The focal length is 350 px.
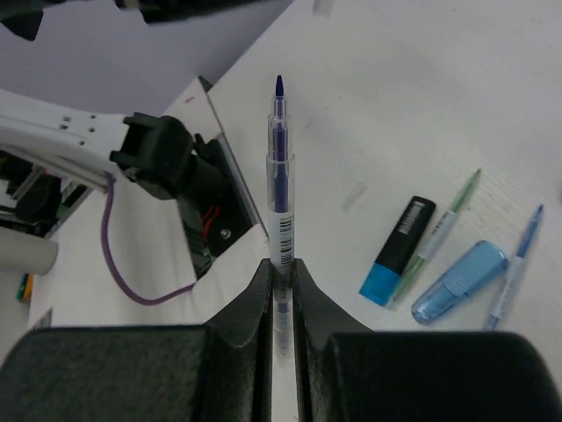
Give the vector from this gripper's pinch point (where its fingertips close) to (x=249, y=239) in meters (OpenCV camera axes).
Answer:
(-0.046, 0.011, 0.283)

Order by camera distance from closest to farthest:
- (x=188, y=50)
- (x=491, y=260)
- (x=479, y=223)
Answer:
(x=491, y=260) < (x=479, y=223) < (x=188, y=50)

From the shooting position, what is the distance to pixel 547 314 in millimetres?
240

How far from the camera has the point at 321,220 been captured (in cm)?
38.5

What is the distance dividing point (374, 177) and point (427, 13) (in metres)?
0.21

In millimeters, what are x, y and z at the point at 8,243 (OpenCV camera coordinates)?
(-577, 57, 704)

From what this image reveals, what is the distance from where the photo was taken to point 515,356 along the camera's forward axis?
33 millimetres

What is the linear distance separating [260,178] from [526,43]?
0.32m

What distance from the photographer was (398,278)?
0.30 m

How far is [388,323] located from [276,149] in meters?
0.24

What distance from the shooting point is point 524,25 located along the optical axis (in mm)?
327

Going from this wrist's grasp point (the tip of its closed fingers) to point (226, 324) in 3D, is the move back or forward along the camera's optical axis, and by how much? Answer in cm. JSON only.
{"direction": "back", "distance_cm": 6.9}

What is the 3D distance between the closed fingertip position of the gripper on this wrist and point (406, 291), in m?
0.19

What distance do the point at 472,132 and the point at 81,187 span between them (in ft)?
3.40

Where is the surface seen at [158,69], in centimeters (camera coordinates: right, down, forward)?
(-23.9, -27.1, 63.2)

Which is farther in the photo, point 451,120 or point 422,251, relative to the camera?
point 451,120

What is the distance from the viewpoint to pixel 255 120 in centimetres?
52.6

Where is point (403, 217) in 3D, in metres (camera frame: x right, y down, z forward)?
(0.106, 0.001, 0.317)

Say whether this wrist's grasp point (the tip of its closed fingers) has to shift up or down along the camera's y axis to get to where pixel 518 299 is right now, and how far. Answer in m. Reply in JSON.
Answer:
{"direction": "down", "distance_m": 0.044}

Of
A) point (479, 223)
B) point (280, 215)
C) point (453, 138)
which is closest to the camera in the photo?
point (280, 215)

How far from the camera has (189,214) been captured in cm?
53.2

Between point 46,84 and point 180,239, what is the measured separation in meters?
0.36

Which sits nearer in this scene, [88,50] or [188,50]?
[88,50]

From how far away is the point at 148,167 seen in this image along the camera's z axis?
0.38 meters

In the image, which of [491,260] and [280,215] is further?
[491,260]

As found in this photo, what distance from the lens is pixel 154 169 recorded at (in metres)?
0.39

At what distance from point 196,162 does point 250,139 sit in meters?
0.10
